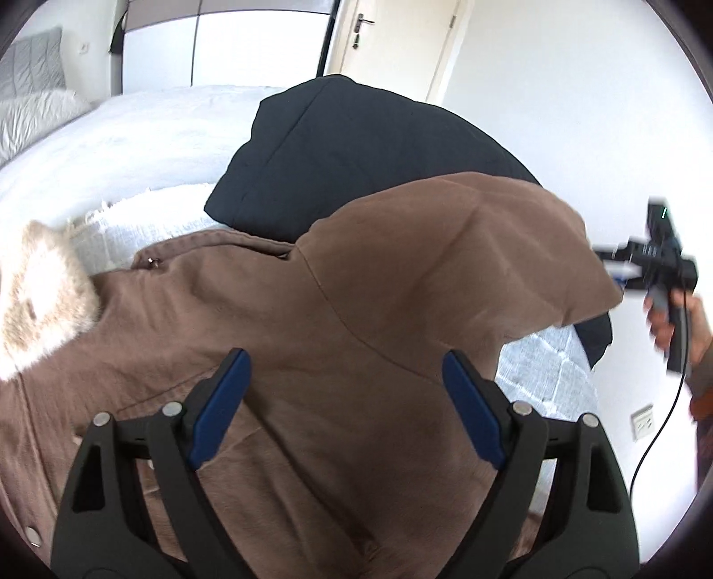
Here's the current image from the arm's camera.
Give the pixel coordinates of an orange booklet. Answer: This photo doesn't show any orange booklet.
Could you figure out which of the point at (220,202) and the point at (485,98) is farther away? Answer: The point at (485,98).
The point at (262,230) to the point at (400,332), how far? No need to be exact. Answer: 0.17 m.
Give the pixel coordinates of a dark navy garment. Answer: (356,147)
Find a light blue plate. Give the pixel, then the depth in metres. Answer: I can't find the light blue plate in this picture.
